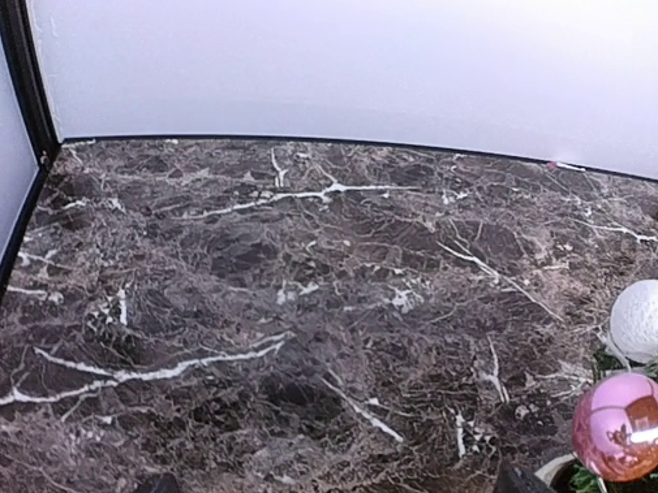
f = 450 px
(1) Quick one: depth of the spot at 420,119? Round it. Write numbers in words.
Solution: sixty centimetres
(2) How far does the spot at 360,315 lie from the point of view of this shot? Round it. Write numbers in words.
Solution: forty-one centimetres
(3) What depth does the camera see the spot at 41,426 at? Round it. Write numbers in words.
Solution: twenty-nine centimetres
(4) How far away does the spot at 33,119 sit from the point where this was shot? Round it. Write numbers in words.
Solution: forty-seven centimetres
